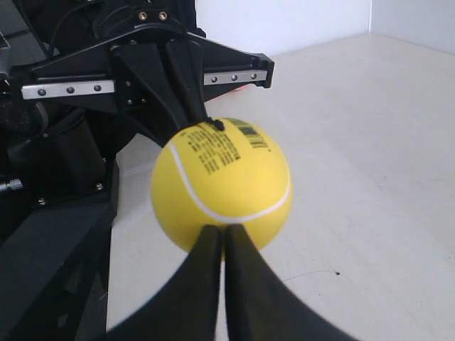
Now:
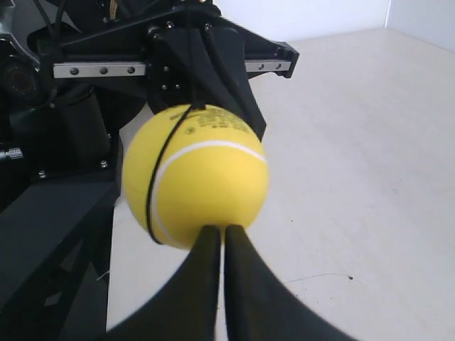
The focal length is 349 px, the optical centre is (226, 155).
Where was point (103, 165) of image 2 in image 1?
[98, 187]
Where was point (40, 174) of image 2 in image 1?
[40, 201]
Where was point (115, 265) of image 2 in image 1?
[113, 281]
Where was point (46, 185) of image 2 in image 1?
[46, 211]
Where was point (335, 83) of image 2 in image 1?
[321, 90]
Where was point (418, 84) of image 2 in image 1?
[402, 83]
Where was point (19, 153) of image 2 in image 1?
[19, 184]
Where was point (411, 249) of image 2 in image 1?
[397, 241]
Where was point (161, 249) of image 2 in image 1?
[157, 263]
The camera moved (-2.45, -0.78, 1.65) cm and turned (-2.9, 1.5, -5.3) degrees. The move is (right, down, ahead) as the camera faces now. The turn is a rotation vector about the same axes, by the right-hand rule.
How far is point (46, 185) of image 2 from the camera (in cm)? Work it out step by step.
Same point in image 1: (46, 211)
Lens distortion: small
Corrected for the turn = (46, 211) rotated by (2.9, -1.5, 5.3) degrees = (32, 176)
Parallax in x = 32 − 46 = -14 px
Pixels from centre = 32 − 226 = -194 px
Depth = (focal length × move right − pixels from centre × move ahead) / parallax = (349 × (-2.45) − (-194) × 1.65) / (-14) = (-855.05 − (-320.1)) / (-14) = -534.95 / (-14) = 38.2 cm
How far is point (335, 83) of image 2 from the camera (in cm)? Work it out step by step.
Same point in image 1: (321, 90)
Lens distortion: small
Corrected for the turn = (321, 90) rotated by (2.9, -1.5, 5.3) degrees = (319, 81)
Parallax in x = 319 − 335 = -16 px
Pixels from centre = 319 − 226 = 93 px
Depth = (focal length × move right − pixels from centre × move ahead) / parallax = (349 × (-2.45) − 93 × 1.65) / (-16) = (-855.05 − 153.45) / (-16) = -1008.5 / (-16) = 63.0 cm
